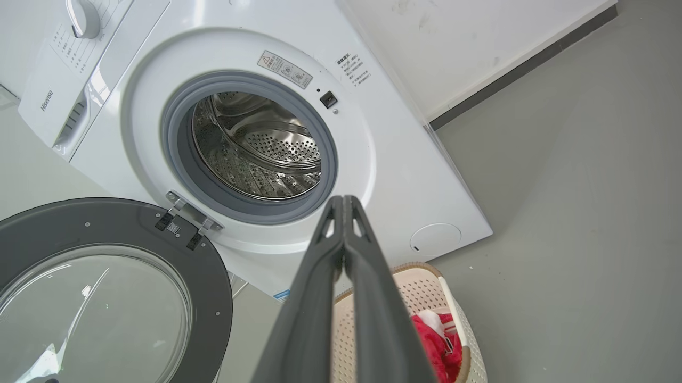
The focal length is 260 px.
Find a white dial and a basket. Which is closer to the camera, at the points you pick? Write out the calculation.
White dial: at (83, 28), depth: about 36.7 cm
Basket: at (420, 281), depth: about 54.9 cm
Compare the depths: 36.7 < 54.9
Answer: white dial
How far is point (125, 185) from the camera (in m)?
0.556
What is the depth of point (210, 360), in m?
0.541
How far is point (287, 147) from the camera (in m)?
0.925
